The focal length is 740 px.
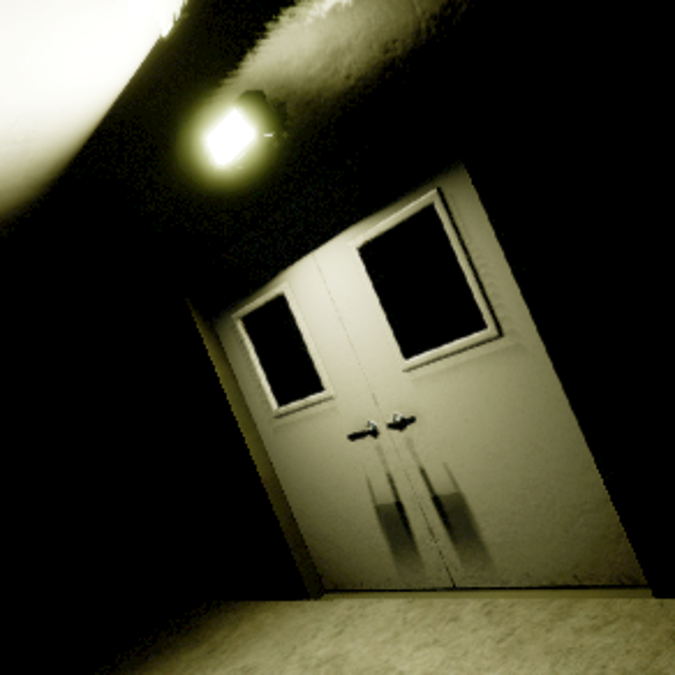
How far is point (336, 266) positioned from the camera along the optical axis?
14.3 ft

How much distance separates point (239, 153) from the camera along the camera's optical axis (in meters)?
4.34

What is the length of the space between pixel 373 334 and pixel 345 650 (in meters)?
1.76

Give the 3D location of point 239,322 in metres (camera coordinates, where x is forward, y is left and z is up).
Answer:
(5.45, 0.64, 0.14)

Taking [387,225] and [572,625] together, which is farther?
[387,225]

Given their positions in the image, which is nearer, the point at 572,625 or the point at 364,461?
the point at 572,625

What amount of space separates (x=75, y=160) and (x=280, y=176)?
6.24ft

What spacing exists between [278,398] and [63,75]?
244cm

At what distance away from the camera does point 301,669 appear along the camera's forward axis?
177 inches

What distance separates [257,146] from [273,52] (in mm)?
540

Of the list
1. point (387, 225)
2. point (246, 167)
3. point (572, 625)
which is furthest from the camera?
point (246, 167)

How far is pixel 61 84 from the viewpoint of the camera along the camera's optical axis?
4.29 m

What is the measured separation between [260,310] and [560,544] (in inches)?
100

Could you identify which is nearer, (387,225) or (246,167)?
(387,225)

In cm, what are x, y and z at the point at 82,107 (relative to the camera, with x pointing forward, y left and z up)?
(467, 148, 140)

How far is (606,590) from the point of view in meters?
3.53

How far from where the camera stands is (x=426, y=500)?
442 cm

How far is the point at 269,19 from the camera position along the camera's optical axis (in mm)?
3936

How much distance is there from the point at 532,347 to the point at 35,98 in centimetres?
305

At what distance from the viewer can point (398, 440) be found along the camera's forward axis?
444 centimetres

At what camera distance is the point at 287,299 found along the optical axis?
15.9ft

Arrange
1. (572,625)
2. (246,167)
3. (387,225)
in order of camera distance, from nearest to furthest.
(572,625), (387,225), (246,167)

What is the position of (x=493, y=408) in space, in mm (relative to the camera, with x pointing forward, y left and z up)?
(3728, -806, -348)
